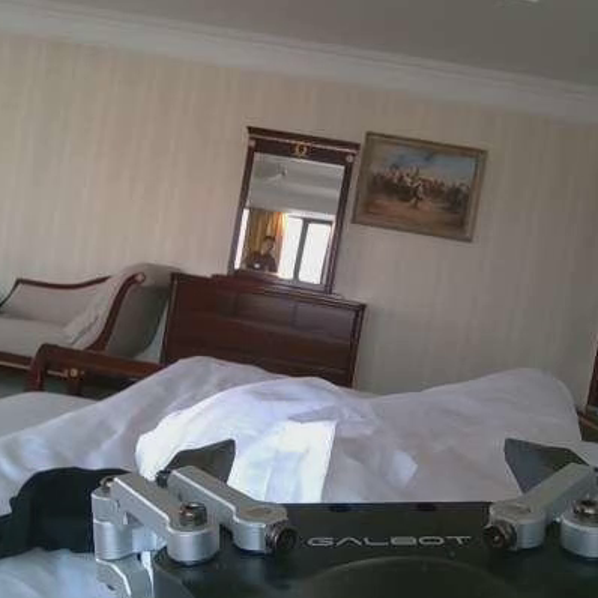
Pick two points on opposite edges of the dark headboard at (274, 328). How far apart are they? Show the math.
Actual span ≈ 112.1 cm
Edge pixels: (168, 315), (357, 339)
Span in the image = √((357 − 168)² + (339 − 315)²) = 191 px
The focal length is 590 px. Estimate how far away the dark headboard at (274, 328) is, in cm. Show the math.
Depth = focal length × actual span ÷ span in the image = 590 × 112.1 ÷ 191 = 346.3 cm
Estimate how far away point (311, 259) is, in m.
3.876
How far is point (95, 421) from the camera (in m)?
1.115
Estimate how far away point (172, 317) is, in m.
3.484
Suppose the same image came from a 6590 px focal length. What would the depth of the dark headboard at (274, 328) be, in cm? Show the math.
Depth = focal length × actual span ÷ span in the image = 6590 × 112.1 ÷ 191 = 3867.7 cm
